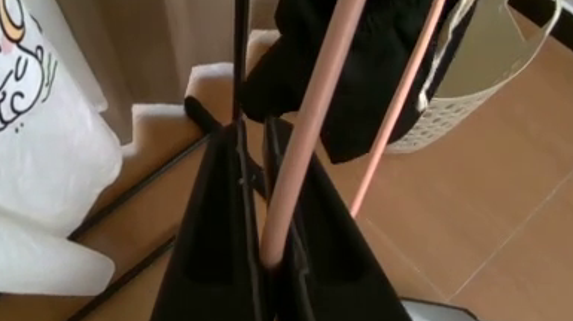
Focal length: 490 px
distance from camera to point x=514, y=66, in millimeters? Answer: About 1088 millimeters.
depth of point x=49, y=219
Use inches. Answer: 28 inches, roughly.
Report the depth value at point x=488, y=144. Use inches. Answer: Estimated at 53 inches.
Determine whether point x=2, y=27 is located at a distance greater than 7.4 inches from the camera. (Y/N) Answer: Y.
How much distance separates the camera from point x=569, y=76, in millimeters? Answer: 1481 millimeters.
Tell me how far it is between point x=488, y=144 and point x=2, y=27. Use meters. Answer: Approximately 1.21 meters.
